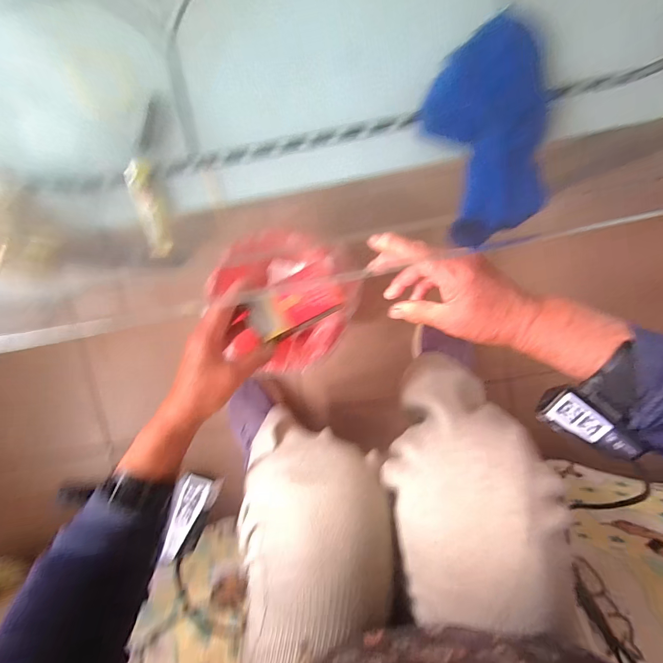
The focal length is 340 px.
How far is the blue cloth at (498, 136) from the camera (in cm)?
31.2
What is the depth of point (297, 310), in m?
0.357
